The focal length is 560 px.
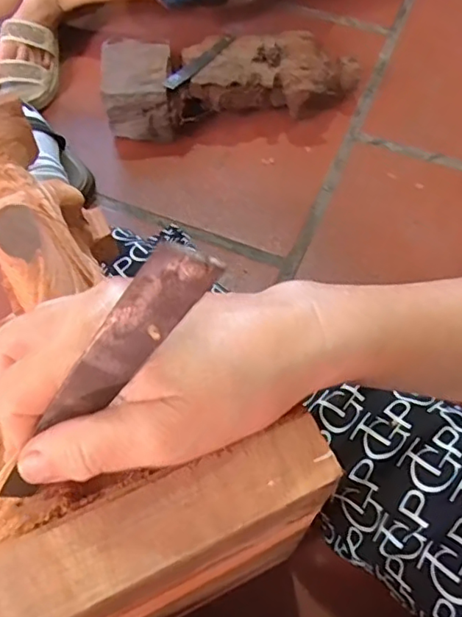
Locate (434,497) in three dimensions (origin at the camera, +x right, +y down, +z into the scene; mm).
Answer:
(154, 143, 427)

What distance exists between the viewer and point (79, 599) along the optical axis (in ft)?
0.660

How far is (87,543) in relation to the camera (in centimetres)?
21.0

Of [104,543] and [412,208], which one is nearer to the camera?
[104,543]

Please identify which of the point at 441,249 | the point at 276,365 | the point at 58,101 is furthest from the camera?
the point at 58,101

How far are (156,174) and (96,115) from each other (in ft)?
0.474

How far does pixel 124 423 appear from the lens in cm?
18.9

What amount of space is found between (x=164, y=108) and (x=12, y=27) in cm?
29.0

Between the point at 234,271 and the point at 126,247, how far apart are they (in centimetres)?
15.9

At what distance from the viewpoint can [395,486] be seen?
44.4 centimetres

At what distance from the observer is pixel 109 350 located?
0.594ft

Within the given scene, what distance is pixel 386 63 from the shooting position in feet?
3.103

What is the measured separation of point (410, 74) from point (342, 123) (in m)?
0.174

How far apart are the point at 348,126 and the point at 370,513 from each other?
23.95 inches

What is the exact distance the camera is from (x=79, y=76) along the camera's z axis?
0.926m

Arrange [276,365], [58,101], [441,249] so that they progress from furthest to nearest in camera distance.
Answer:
[58,101], [441,249], [276,365]

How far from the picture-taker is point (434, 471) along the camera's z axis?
1.428 feet

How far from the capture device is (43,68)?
889 millimetres

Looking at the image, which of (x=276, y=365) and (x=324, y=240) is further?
(x=324, y=240)

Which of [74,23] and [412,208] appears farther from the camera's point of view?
[74,23]

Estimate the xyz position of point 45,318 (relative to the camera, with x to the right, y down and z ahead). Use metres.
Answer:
(-0.071, 0.004, 0.215)

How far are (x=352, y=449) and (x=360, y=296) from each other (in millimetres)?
271

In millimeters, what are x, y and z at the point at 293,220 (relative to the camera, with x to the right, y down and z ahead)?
(88, -124, 782)
